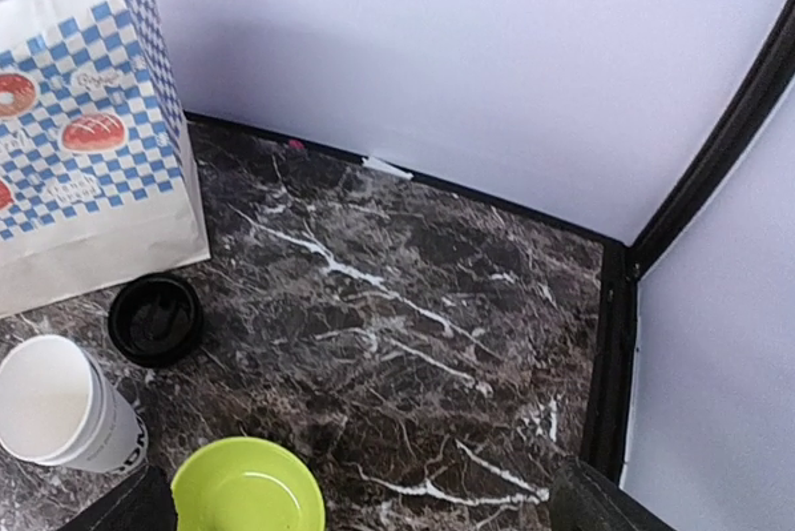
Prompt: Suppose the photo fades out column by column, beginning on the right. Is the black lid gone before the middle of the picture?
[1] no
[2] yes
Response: 1

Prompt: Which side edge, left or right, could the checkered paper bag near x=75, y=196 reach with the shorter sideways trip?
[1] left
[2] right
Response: 1

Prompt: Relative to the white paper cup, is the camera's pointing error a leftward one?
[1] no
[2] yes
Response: 1

